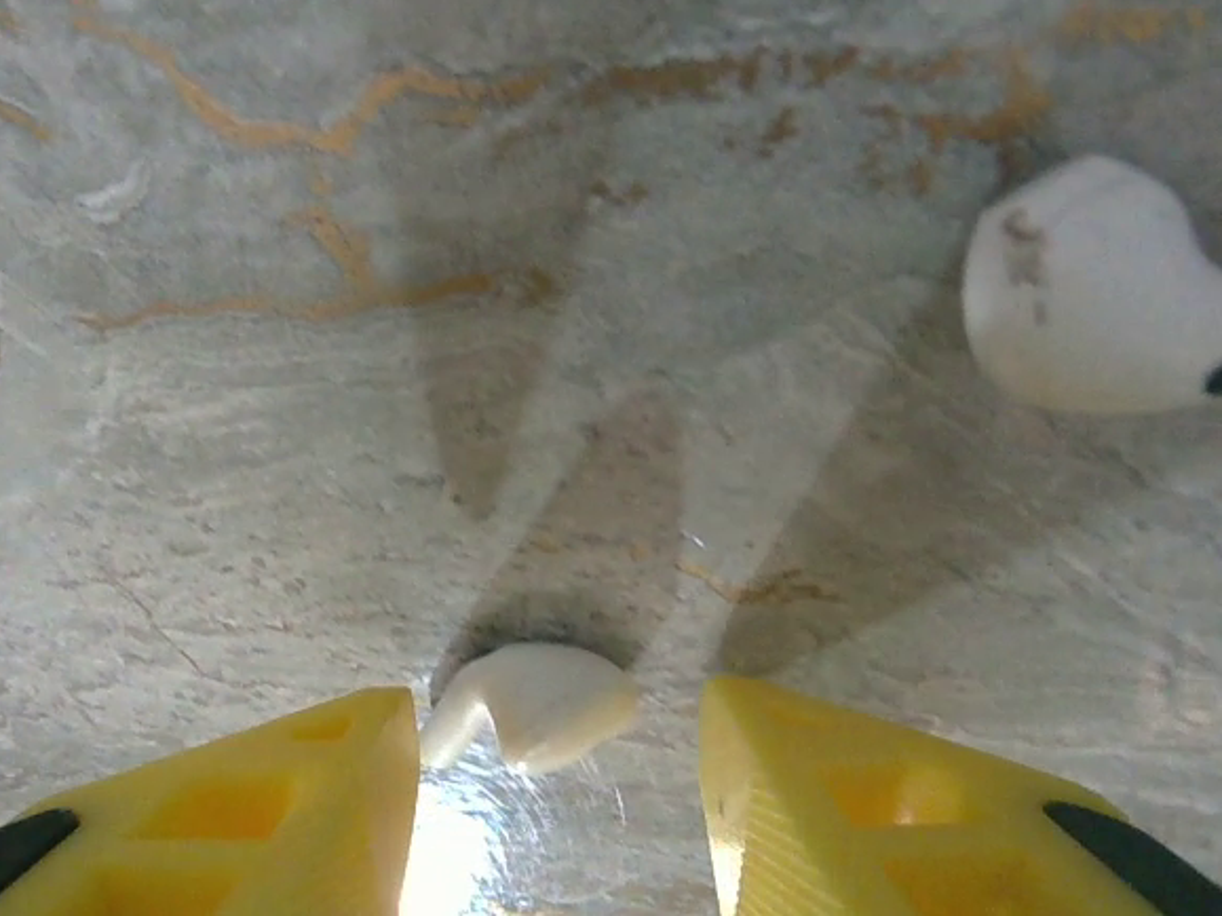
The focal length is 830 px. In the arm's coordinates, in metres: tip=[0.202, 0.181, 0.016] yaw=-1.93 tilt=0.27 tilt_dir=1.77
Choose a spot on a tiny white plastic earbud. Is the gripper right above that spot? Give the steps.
Tiny white plastic earbud: at (1092, 288)
Where the gripper would land: (558, 722)
Gap right in the image ≈ 0.035 m
Gap up in the image ≈ 0.059 m
Image right, in the arm's axes = (cos(yaw), sin(yaw)) = (cos(-1.93), sin(-1.93)) = (-0.352, -0.936)
Image up, in the arm's axes = (-sin(yaw), cos(yaw)) = (0.936, -0.352)
Move = gap right × image right + gap up × image up = 0.035 × (-0.352, -0.936) + 0.059 × (0.936, -0.352) = (0.043, -0.054) m
Target = tip + move = (0.202, 0.181) + (0.043, -0.054) = (0.245, 0.127) m
Length of the move = √(0.043² + (-0.054)²) = 0.069 m
Lined up (within 0.02 m)? 0.069 ≥ 0.02, so no
